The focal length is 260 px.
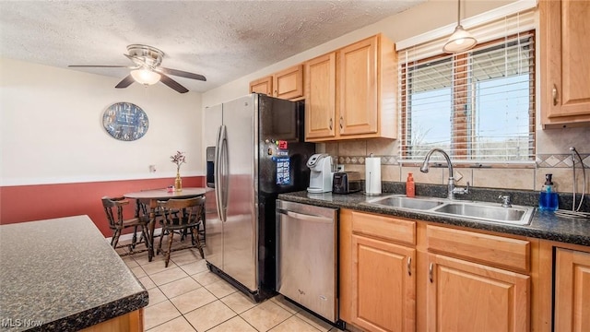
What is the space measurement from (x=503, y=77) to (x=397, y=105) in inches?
27.7

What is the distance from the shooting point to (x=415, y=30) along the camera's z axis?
211cm

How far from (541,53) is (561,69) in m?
0.13

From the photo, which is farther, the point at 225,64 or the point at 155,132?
the point at 155,132

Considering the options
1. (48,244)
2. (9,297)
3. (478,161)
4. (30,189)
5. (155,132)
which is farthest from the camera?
(155,132)

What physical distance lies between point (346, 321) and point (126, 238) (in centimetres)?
354

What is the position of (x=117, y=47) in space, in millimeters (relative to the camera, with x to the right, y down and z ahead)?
(-1871, -1249, 2754)

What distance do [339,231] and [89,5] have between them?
8.45 ft

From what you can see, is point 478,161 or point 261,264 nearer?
point 478,161

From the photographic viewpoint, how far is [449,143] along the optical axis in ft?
6.52

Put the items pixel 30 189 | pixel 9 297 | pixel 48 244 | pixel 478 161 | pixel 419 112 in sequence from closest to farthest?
pixel 9 297 < pixel 48 244 < pixel 478 161 < pixel 419 112 < pixel 30 189

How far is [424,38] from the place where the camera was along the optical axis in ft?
6.64

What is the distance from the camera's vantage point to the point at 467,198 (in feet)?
5.97

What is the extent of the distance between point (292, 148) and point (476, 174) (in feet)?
4.77

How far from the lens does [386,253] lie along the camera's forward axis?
1583 mm

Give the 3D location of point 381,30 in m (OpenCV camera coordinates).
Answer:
(0.77, -1.20, 2.32)

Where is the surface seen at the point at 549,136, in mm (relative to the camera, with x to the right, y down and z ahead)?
(1532, -180, 1570)

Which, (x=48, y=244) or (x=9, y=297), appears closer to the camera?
(x=9, y=297)

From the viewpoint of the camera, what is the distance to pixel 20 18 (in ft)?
7.36

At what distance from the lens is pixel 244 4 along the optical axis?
80.7 inches

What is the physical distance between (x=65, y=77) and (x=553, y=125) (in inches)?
195

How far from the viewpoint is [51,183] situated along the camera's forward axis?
10.9ft

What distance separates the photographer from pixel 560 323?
1069 mm
